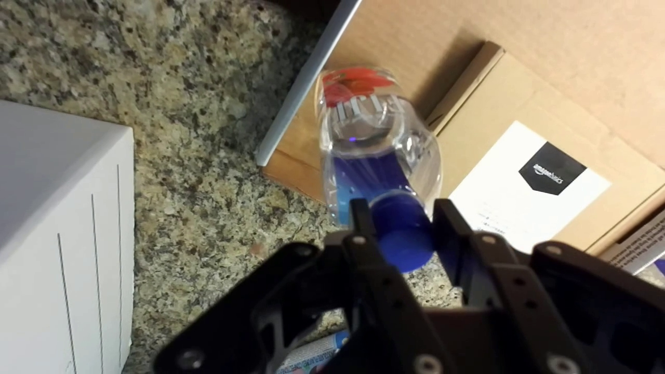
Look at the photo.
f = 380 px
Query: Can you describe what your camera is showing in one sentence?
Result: A black gripper is at the blue cap of a clear plastic bottle, above a speckled stone counter with cardboard packaging and a white slotted object around it.
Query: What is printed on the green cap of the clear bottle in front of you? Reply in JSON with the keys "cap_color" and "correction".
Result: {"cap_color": "blue", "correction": "The bottle's cap is blue, not green, and I can't see any print on it."}
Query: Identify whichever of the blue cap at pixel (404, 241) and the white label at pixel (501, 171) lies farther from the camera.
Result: the white label
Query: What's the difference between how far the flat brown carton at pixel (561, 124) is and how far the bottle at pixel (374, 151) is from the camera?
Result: roughly 9.5 centimeters
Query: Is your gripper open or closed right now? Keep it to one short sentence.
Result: It is partly open, with its fingers on either side of the blue cap.
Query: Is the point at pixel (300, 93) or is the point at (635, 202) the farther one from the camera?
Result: the point at (635, 202)
